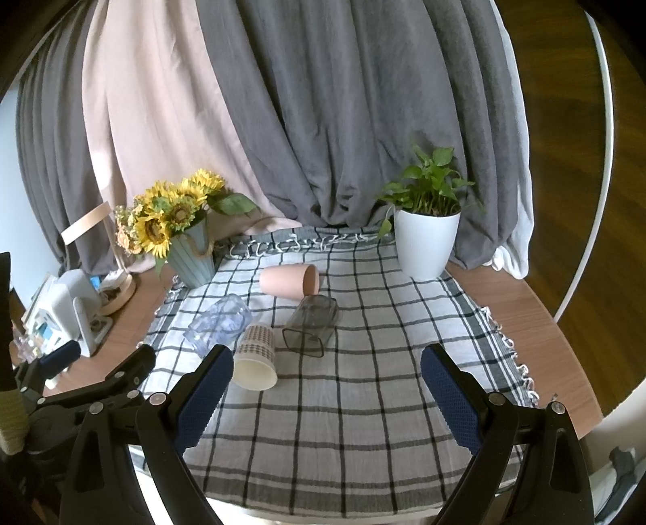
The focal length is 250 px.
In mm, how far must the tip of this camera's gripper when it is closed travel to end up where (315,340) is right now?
289

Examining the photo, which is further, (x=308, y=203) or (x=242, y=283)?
(x=308, y=203)

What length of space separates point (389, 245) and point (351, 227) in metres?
0.114

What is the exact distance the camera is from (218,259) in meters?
0.649

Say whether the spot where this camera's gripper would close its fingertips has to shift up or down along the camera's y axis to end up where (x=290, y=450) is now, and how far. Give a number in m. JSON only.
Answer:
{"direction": "down", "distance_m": 0.182}

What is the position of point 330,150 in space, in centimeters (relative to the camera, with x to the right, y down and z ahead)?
(1.5, -30.5, 54.1)

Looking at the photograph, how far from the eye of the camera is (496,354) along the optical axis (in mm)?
322

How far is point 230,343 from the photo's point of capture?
41.2 centimetres

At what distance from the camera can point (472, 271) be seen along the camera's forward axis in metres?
0.513

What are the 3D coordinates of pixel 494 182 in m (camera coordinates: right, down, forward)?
(0.337, -0.188, 0.383)

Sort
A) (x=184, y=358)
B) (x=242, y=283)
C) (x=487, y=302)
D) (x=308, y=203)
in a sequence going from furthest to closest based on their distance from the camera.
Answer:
(x=308, y=203), (x=242, y=283), (x=487, y=302), (x=184, y=358)

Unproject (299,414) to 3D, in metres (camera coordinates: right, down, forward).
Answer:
(-0.035, 0.187, 0.300)

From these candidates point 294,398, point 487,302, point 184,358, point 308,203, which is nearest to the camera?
point 294,398

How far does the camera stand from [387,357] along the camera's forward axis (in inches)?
14.29

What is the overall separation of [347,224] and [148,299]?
59.4 cm

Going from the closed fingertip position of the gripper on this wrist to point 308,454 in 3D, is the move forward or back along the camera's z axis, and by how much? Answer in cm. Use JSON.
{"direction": "forward", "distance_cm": 12.2}

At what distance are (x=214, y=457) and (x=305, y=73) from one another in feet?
2.372

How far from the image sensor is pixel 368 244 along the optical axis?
0.635 m

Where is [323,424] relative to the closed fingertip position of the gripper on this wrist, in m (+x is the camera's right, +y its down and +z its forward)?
(-0.003, 0.156, 0.156)

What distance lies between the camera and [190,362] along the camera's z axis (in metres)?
0.381

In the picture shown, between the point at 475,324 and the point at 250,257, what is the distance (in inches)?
22.31

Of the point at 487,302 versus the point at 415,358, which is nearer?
the point at 415,358

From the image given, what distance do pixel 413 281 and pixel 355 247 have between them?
190mm

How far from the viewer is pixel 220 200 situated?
543 mm

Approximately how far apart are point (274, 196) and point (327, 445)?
61.2cm

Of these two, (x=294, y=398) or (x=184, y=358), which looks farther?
(x=184, y=358)

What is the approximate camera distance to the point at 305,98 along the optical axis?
443 millimetres
